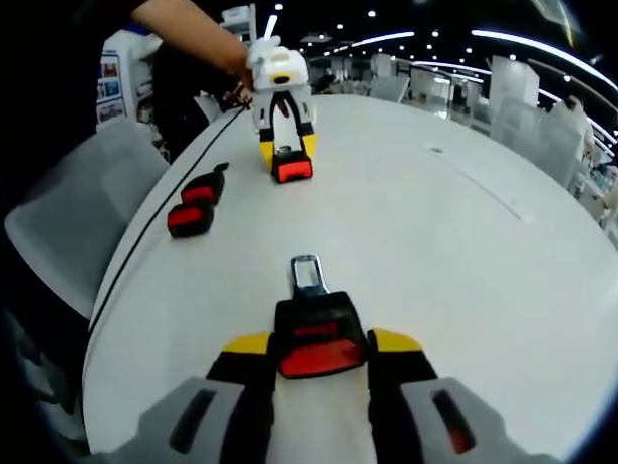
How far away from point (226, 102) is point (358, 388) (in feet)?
5.60

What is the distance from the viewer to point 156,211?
264 mm

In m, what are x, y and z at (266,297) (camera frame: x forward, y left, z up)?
(0.150, 0.032, -0.049)

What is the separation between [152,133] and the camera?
1172 mm

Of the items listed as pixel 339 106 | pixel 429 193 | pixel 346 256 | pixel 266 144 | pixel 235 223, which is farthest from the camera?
pixel 339 106

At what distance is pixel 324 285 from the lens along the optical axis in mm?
148

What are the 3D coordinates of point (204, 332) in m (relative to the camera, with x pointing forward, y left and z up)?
(0.128, 0.077, -0.072)

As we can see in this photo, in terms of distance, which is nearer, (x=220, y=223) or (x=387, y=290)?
(x=387, y=290)

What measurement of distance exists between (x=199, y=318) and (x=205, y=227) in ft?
0.34

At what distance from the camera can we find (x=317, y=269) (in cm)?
15.9

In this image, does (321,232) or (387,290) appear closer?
(387,290)

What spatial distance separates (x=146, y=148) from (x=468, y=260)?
2.086 ft

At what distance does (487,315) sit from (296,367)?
149 mm

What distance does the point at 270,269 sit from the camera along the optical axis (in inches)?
6.73

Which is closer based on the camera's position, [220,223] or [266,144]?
[220,223]

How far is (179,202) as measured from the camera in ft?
0.91

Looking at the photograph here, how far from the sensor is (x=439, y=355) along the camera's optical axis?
102 millimetres

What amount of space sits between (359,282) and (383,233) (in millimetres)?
63

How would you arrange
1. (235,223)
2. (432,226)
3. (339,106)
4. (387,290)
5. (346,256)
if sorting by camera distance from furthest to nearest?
(339,106), (235,223), (432,226), (346,256), (387,290)

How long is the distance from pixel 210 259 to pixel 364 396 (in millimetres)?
169

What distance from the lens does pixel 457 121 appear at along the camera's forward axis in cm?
364.5

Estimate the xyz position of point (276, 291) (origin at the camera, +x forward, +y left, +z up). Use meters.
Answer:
(0.154, 0.025, -0.045)

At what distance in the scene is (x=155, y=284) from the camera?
16.3 cm
